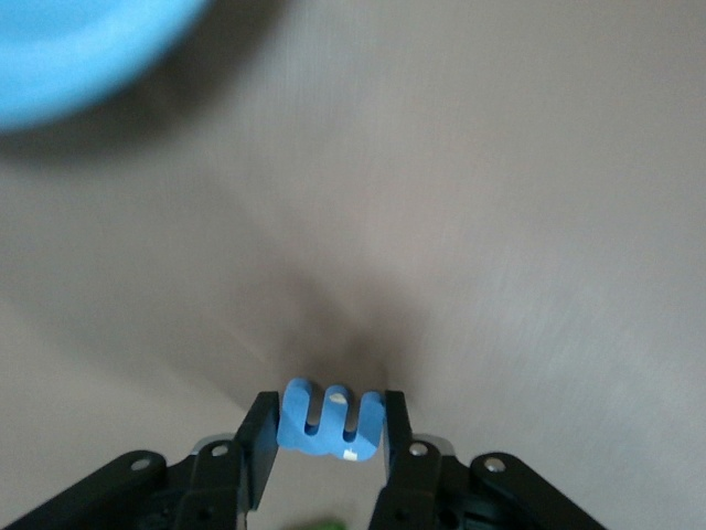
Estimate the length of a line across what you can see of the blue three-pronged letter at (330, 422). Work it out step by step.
True span ≈ 2.5 cm
Endpoints: (325, 455), (337, 384)
Span in the image = √((337 − 325)² + (455 − 384)²) = 72 px
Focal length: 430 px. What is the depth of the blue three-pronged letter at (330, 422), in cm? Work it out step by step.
Depth = focal length × true span / span in the image = 430 × 2.5 / 72 = 14.9 cm
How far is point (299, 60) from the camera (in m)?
0.142
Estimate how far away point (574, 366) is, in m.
0.157
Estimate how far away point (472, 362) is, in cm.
15.8
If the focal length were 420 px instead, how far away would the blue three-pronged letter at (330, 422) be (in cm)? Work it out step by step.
Depth = focal length × true span / span in the image = 420 × 2.5 / 72 = 14.6 cm
